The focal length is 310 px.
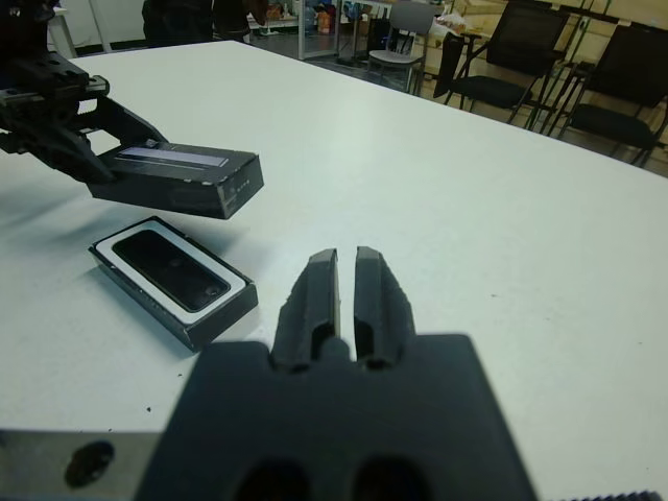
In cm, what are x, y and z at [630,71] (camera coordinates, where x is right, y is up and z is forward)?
(168.4, 115.7, 174.9)

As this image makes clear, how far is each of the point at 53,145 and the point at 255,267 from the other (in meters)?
0.152

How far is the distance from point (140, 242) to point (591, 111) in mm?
2532

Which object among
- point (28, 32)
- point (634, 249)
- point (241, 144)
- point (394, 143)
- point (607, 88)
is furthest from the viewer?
point (607, 88)

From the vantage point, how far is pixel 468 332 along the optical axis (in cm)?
20.9

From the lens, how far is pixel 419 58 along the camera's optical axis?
7.177ft

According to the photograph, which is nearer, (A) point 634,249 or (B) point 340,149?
(A) point 634,249

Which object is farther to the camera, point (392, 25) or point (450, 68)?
point (392, 25)

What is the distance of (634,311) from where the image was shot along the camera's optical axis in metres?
0.237

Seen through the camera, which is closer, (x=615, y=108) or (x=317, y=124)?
(x=317, y=124)

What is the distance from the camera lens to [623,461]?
0.158 m

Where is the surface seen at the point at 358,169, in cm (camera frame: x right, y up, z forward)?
(1.6, 11.4, 35.8)

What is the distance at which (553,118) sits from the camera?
2126 millimetres

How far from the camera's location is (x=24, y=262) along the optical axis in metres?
0.212

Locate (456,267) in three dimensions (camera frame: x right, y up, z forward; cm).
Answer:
(9.2, 0.0, 25.4)

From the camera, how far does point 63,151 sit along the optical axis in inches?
7.95

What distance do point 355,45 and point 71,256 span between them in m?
4.010

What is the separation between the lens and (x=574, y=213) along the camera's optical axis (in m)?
0.331

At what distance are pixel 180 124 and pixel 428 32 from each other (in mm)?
2363

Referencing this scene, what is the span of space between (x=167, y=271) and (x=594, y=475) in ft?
0.856

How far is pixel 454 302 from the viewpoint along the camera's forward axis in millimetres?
227

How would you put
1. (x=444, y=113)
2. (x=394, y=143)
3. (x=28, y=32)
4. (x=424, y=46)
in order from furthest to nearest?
(x=424, y=46) > (x=444, y=113) > (x=394, y=143) > (x=28, y=32)

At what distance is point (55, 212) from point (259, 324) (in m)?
0.211
